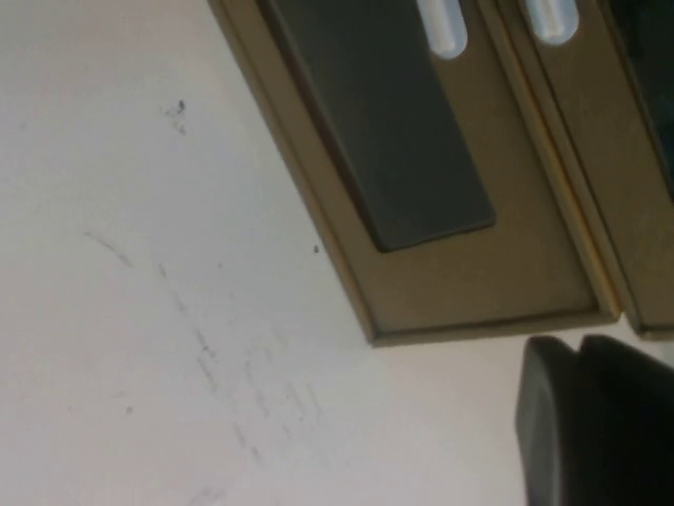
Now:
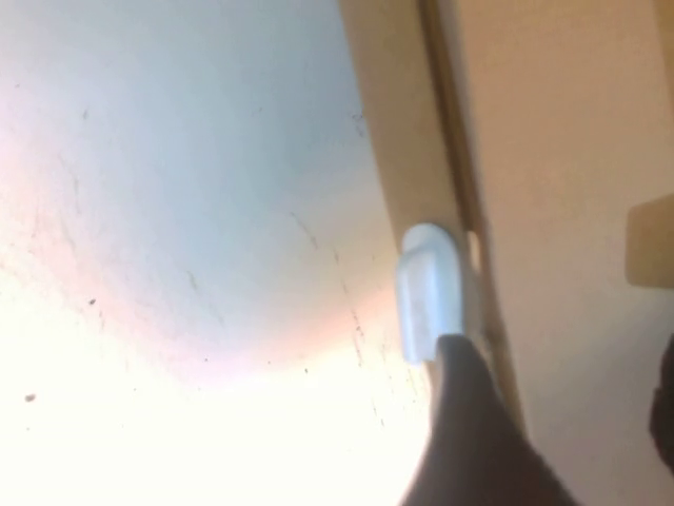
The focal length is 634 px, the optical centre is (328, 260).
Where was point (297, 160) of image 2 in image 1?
[85, 172]
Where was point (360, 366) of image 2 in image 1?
[217, 387]
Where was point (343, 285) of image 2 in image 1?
[177, 300]
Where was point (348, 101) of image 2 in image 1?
[152, 97]
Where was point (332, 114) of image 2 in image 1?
[130, 114]
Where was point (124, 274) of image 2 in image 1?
out of view
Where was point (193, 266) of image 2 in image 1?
out of view
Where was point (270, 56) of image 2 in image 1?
[25, 64]
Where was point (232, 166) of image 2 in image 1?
out of view
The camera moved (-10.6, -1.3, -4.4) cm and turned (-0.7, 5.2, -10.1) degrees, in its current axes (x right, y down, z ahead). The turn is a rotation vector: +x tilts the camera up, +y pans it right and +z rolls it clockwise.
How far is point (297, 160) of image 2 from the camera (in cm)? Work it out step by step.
Same point in image 1: (85, 172)
Lens distortion: small
Without the rotation = (85, 172) rotated by (0.7, -5.2, 10.1) degrees = (37, 112)
Parallax in x = 37 - 297 = -260 px
Pixels from centre = 37 - 328 = -291 px
Depth = (focal length * move right - pixels from centre * move ahead) / parallax = (634 * (-10.6) - (-291) * (-4.4)) / (-260) = (-6720.4 - 1280.4) / (-260) = -8000.8 / (-260) = 30.8 cm
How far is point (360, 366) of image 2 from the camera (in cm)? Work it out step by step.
Same point in image 1: (217, 387)
Lens distortion: small
Without the rotation = (217, 387) rotated by (0.7, -5.2, 10.1) degrees = (137, 355)
Parallax in x = 137 - 360 = -223 px
Pixels from centre = 137 - 328 = -191 px
Depth = (focal length * move right - pixels from centre * move ahead) / parallax = (634 * (-10.6) - (-191) * (-4.4)) / (-223) = (-6720.4 - 840.4) / (-223) = -7560.8 / (-223) = 33.9 cm
